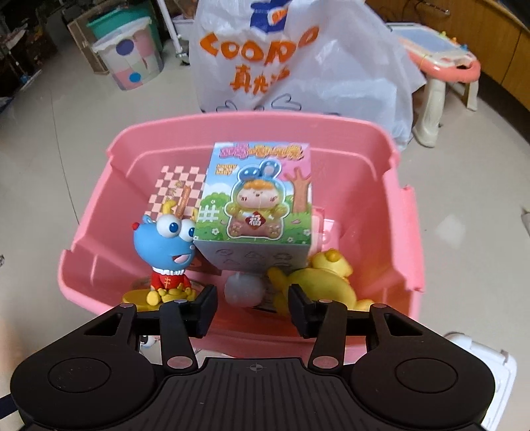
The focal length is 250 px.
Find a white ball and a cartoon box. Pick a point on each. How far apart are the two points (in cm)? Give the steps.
White ball: at (243, 289), depth ≈ 20.2 cm
Cartoon box: at (254, 211), depth ≈ 17.3 cm
Difference across the image ≈ 6.3 cm
Depth difference = 20.2 − 17.3 = 2.9 cm
Total distance = √(difference across the image² + depth difference²) = √(6.3² + 2.9²) = 6.9 cm
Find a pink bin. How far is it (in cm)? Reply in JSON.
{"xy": [370, 216], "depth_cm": 20.0}
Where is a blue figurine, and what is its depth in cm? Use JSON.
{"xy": [164, 241], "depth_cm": 17.0}
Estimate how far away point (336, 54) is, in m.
0.260
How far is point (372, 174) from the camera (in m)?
0.206
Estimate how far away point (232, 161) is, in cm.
19.5
